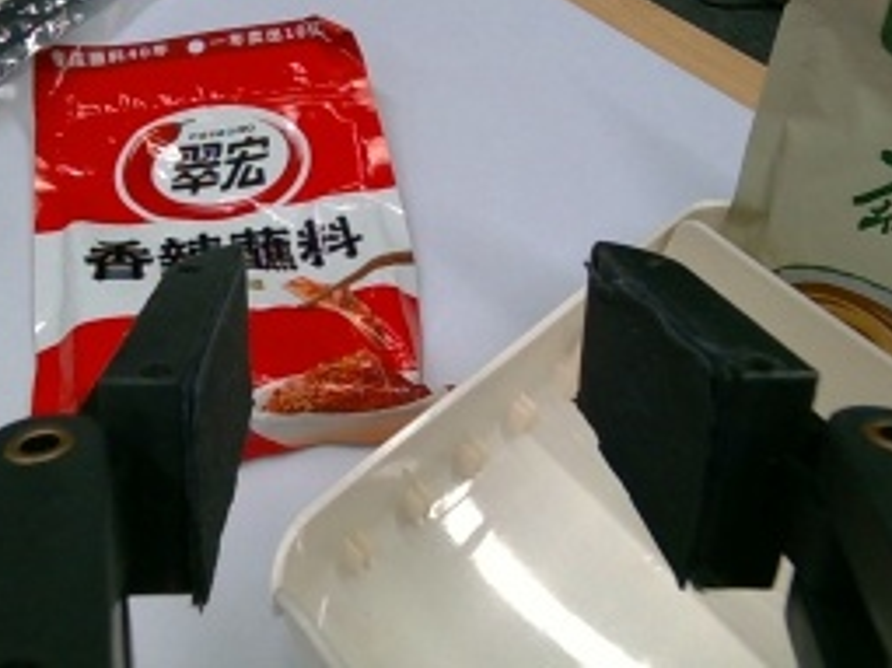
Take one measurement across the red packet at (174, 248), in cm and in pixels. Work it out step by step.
Physical size ≈ 15.5 cm
Edges: (34, 261), (407, 227)
Apparent size = √((407 - 34)² + (261 - 227)²) = 375 px
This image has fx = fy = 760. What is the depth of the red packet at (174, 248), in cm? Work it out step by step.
Depth = focal length × physical size / apparent size = 760 × 15.5 / 375 = 31.4 cm
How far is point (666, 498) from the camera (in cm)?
7.9
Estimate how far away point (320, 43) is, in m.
0.369
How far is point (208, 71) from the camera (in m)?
0.363
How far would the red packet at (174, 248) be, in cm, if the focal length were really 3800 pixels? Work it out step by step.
Depth = focal length × physical size / apparent size = 3800 × 15.5 / 375 = 157.1 cm
